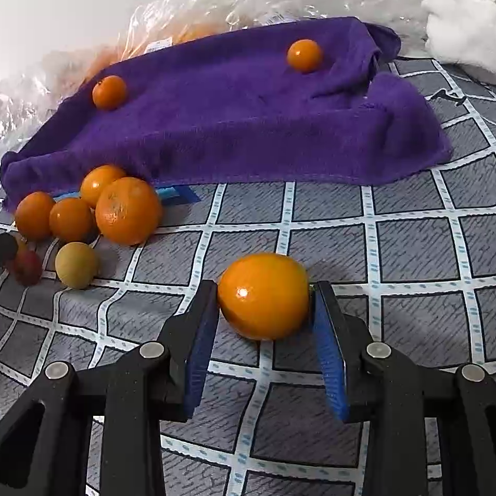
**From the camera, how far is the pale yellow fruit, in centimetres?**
It's 15.6 cm away.

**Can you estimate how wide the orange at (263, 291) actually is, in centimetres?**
Roughly 3.1 cm.

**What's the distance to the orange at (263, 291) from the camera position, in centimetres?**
Depth: 10.0 cm.

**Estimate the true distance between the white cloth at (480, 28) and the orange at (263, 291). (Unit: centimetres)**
Looks like 26.0 cm.

